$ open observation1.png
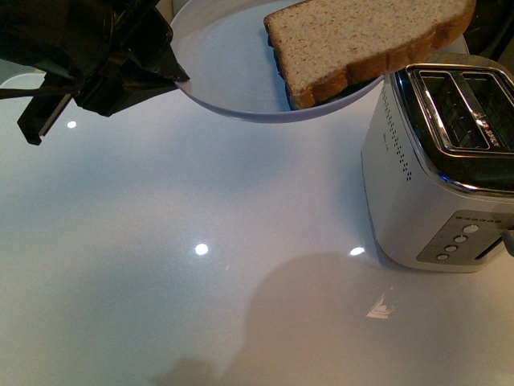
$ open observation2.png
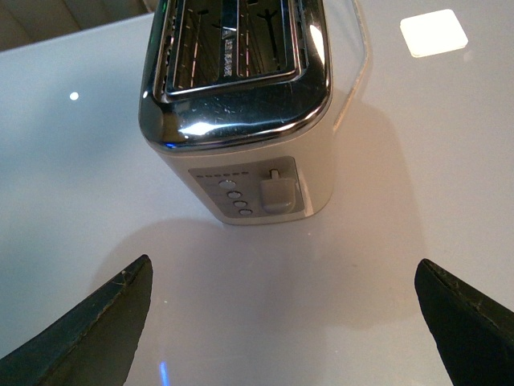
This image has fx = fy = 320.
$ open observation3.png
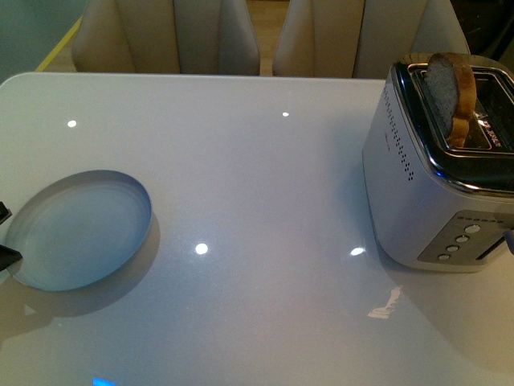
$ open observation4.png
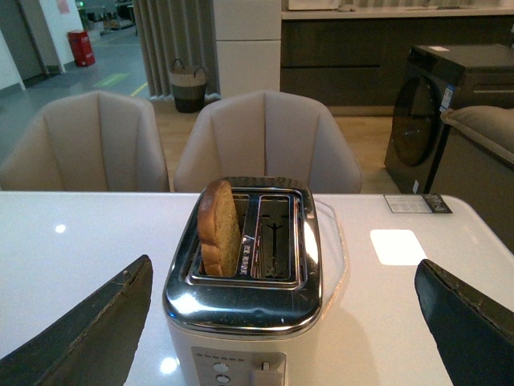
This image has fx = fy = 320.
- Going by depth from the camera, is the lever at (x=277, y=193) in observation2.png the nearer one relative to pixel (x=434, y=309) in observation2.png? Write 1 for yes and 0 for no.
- 0
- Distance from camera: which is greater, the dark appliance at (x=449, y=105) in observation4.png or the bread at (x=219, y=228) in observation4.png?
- the dark appliance
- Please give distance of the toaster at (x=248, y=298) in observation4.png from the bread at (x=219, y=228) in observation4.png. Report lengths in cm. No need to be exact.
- 8 centimetres
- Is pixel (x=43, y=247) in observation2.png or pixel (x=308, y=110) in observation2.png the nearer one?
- pixel (x=308, y=110) in observation2.png
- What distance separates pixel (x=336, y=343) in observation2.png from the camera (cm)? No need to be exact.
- 32 centimetres
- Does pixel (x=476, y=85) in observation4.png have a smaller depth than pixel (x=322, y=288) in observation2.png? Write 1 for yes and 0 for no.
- 0
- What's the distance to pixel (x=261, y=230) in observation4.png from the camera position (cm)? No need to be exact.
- 42 centimetres
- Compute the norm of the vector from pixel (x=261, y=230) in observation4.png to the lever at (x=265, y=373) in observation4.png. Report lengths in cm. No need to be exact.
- 18 centimetres
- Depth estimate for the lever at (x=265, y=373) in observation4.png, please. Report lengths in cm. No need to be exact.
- 27 centimetres
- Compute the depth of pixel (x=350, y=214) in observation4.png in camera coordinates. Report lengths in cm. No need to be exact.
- 71 centimetres
